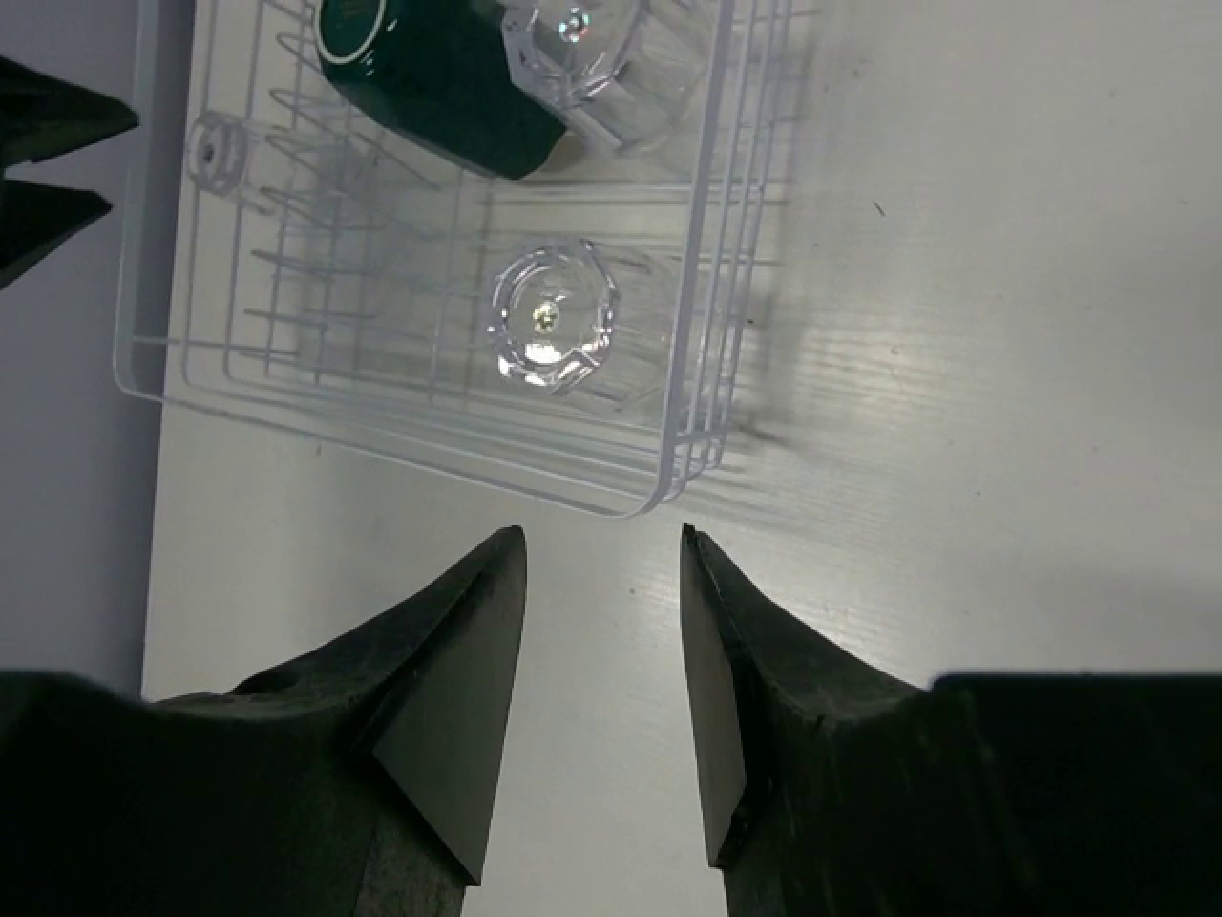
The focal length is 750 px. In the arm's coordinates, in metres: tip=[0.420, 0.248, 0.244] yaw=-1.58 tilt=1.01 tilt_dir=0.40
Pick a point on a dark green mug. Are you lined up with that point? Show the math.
Dark green mug: at (422, 65)
Going straight down, the gripper lands at: (888, 503)
Offset right in the picture ≈ -0.165 m
Offset up in the picture ≈ 0.190 m
Picture right, in the arm's axes = (cos(yaw), sin(yaw)) = (cos(-1.58), sin(-1.58)) = (-0.009, -1.000)
Picture up, in the arm's axes = (-sin(yaw), cos(yaw)) = (1.000, -0.009)
Move = offset right * picture right + offset up * picture up = -0.165 * (-0.009, -1.000) + 0.190 * (1.000, -0.009) = (0.191, 0.163) m
New position = tip + move = (0.420, 0.248) + (0.191, 0.163) = (0.611, 0.411) m
Distance to move = sqrt(0.191^2 + 0.163^2) = 0.251 m
Lined up (within 0.02 m)? 0.251 >= 0.02, so no
